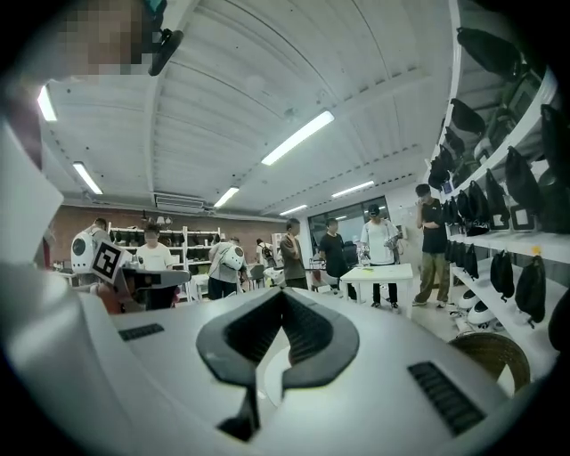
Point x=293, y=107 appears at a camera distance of 140 cm.
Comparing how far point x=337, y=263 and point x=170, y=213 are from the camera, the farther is point x=170, y=213.
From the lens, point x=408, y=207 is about 319 cm away.
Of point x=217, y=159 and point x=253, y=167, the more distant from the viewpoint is point x=253, y=167.
